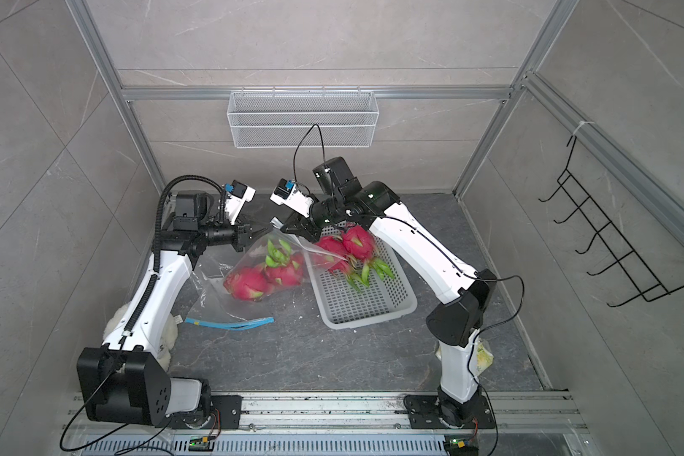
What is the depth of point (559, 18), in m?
0.780
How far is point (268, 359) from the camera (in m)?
0.834
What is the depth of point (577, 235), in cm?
76.0
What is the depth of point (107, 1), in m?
0.768
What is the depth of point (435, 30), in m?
0.819
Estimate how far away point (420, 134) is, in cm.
106.4
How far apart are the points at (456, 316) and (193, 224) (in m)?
0.493
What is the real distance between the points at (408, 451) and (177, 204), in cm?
75.4
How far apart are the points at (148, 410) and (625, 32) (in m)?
1.119
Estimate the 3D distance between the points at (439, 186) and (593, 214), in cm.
55.8
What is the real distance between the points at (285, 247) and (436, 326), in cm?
39.9
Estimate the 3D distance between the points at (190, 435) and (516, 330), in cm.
95.5
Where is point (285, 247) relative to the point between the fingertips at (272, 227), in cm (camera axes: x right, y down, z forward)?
3.0, 5.4, 6.7
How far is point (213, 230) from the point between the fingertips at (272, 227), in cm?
14.6
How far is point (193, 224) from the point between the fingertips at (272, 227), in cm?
19.4
